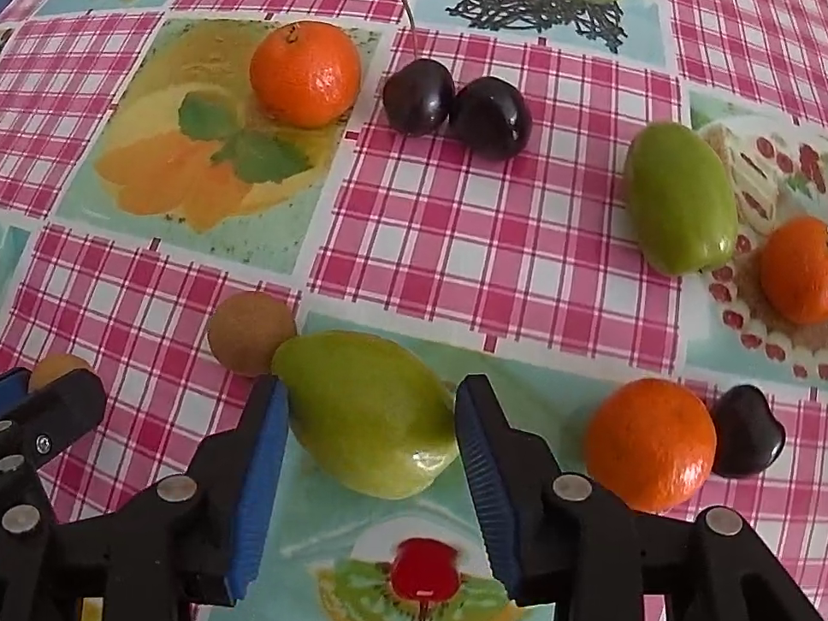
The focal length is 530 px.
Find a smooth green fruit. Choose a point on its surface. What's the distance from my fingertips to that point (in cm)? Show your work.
Where the fingertips would meet: at (369, 400), depth: about 12.9 cm
Smooth green fruit: at (369, 411), depth: about 11.0 cm
Ahead = object depth - fingertip depth = 11.0 - 12.9 = -1.9 cm
Right of the fingertips: about 0.0 cm
Down from the fingertips: about -0.3 cm
Total distance = sqrt(ahead^2 + right^2 + down^2) = sqrt((-1.9)^2 + 0.0^2 + (-0.3)^2) = 1.9 cm
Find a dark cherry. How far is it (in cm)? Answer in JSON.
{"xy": [749, 430], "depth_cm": 11.3}
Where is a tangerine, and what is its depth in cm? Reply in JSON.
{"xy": [307, 68], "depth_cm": 16.8}
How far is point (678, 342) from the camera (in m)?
0.145
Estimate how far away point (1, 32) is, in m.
0.268
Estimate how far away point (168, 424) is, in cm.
15.6
